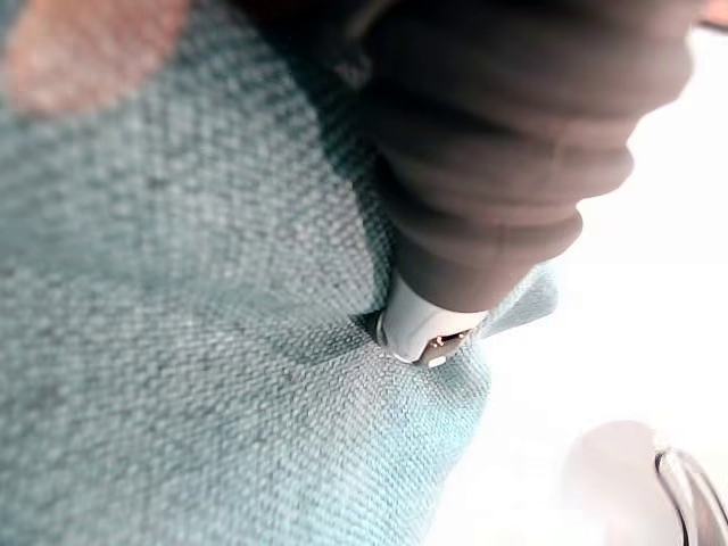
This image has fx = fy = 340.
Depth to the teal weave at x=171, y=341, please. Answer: 0.073 metres
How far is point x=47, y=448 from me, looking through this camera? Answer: 0.062 metres
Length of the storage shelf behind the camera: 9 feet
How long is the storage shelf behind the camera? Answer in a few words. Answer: 9 feet
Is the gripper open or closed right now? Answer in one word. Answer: Closed
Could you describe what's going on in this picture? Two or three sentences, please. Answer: A dark, ribbed part with a pale metallic-looking tip is pressed against a piece of woven blue-green fabric, which puckers around it. The background on the right is bright white, with a shiny curved object in the lower corner. A blurry pinkish-brown shape shows at the top left.
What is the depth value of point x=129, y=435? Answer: 0.070 metres
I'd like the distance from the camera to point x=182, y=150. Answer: 0.060 metres
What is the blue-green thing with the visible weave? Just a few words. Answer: A piece of woven fabric
